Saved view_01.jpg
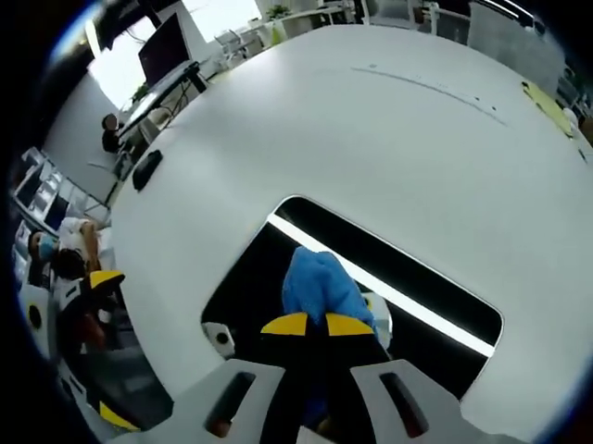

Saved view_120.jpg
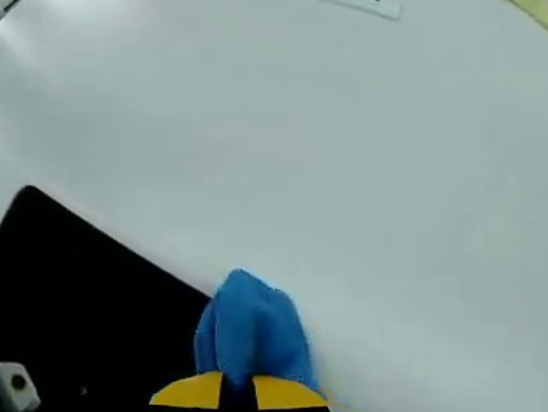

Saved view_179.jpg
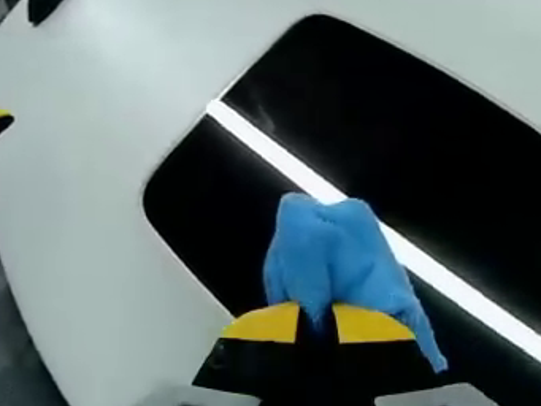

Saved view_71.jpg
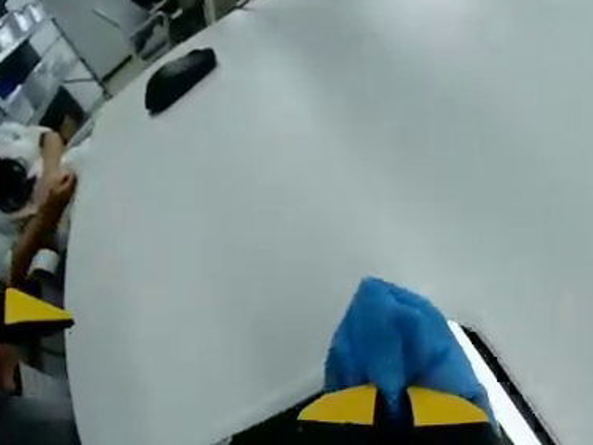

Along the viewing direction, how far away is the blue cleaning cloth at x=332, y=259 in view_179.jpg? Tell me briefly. Roughly 115 millimeters.
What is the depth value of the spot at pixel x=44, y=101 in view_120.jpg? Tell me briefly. Around 214 millimeters.
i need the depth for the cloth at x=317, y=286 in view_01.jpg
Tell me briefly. Maybe 114 millimeters.
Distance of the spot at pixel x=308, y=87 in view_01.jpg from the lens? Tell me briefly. Depth: 268 millimeters.
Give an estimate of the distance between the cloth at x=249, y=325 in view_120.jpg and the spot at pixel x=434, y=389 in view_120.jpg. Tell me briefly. Estimated: 106 millimeters.
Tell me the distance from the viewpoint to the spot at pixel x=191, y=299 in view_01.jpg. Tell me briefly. Around 168 millimeters.
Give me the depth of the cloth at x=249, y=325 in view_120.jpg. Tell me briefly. The cloth at x=249, y=325 in view_120.jpg sits about 115 millimeters away.
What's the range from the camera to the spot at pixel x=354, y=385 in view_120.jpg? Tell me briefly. Approximately 125 millimeters.
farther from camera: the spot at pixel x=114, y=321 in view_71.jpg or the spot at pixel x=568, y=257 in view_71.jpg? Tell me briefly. The spot at pixel x=114, y=321 in view_71.jpg lies farther out.
